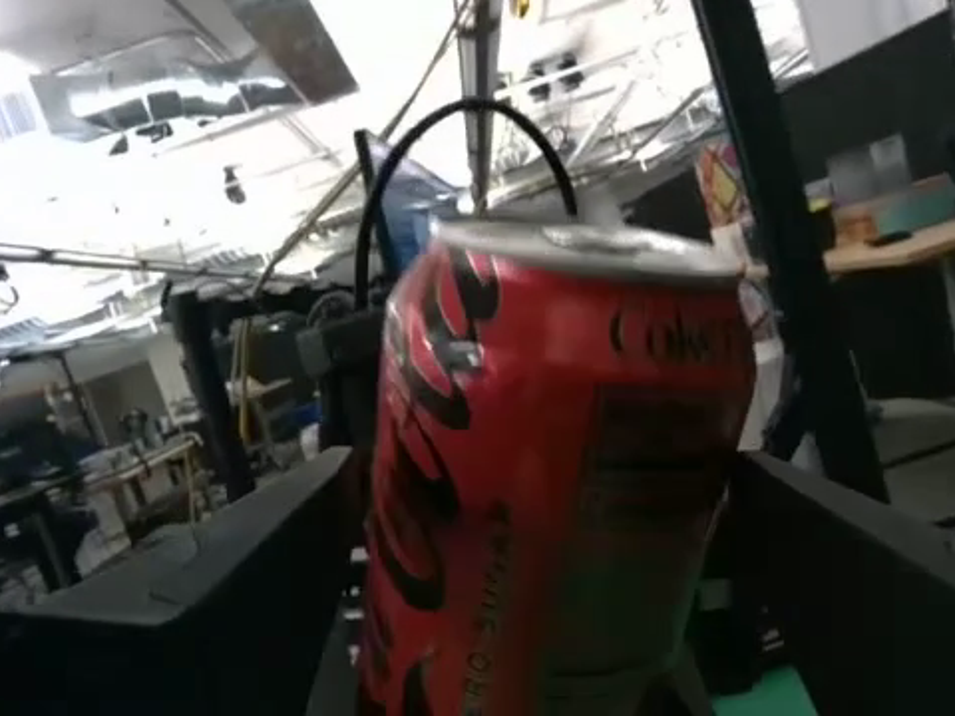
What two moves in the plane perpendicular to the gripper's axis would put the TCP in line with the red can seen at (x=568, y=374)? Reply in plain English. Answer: To center the red can on the tool axis, the gripper moves 1 mm right and 25 mm up.
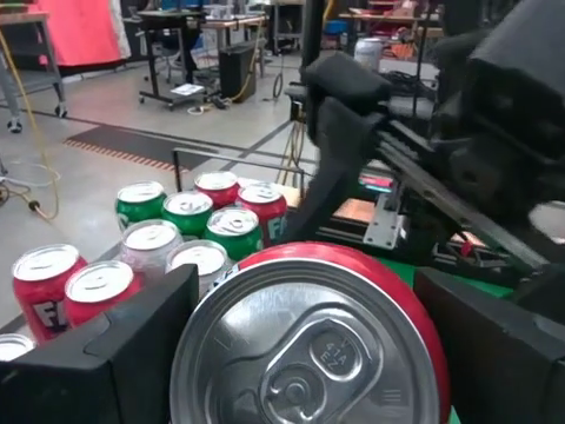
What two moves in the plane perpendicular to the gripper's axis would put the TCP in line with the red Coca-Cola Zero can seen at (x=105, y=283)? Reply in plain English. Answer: To center the red Coca-Cola Zero can seen at (x=105, y=283) on the tool axis, the gripper moves 154 mm left and 111 mm down.
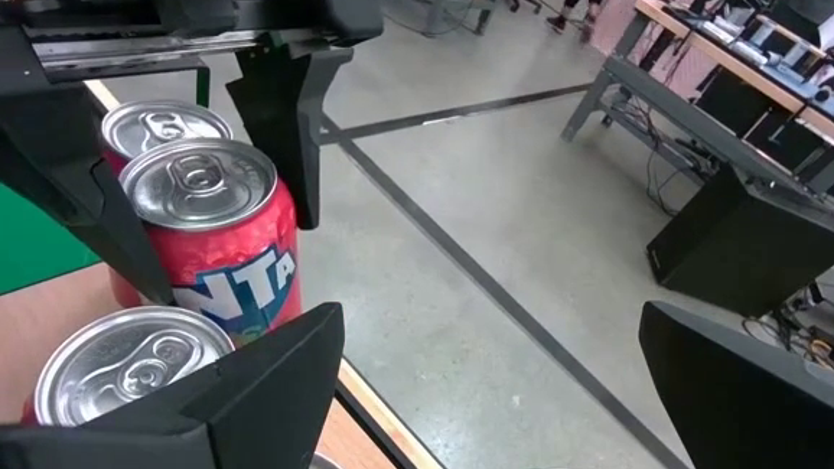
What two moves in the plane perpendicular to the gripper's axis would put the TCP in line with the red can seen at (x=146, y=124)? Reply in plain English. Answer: To center the red can seen at (x=146, y=124) on the tool axis, the gripper moves 158 mm left and 32 mm up.
